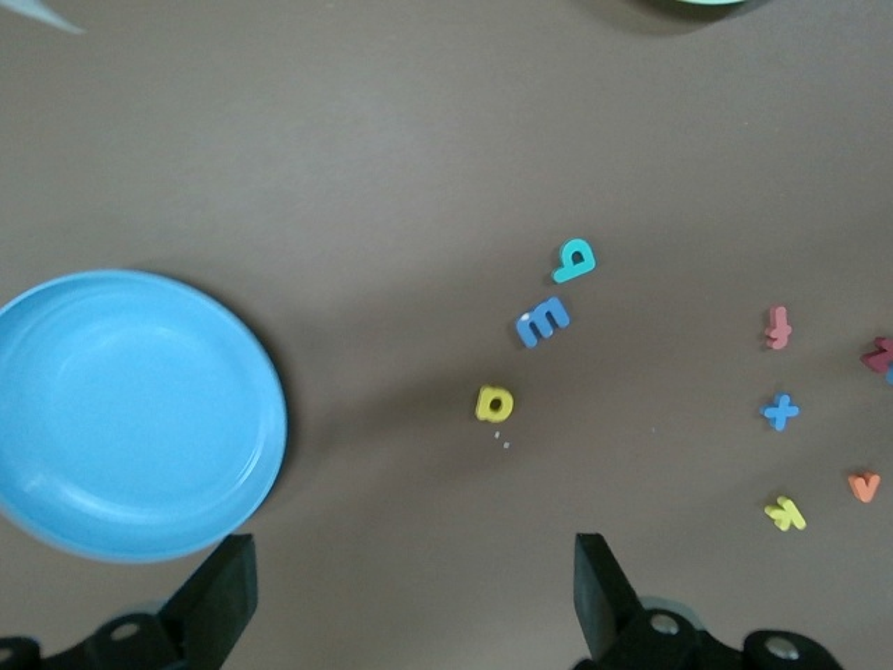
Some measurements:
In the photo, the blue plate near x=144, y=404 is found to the left of the gripper.
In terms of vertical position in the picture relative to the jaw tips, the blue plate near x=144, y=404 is further up.
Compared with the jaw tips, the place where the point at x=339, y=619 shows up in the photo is lower.
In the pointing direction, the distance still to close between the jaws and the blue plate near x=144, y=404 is 20.0 centimeters.
